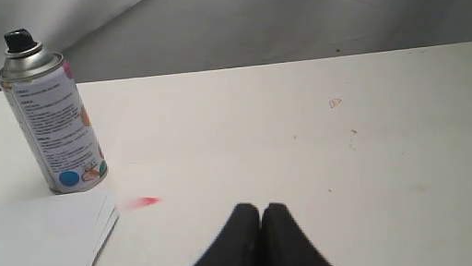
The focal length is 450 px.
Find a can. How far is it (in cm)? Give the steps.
Location: (53, 119)
Endpoints: (12, 31), (89, 190)
Size in pixels = sqrt((89 - 12)^2 + (190 - 31)^2) = 177 px
Actual size ≈ 16.6 cm
Depth = focal length * actual size / size in pixels = 450 * 16.6 / 177 = 42.2 cm
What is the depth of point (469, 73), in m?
0.574
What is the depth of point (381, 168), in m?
0.437
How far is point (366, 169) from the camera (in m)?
0.438
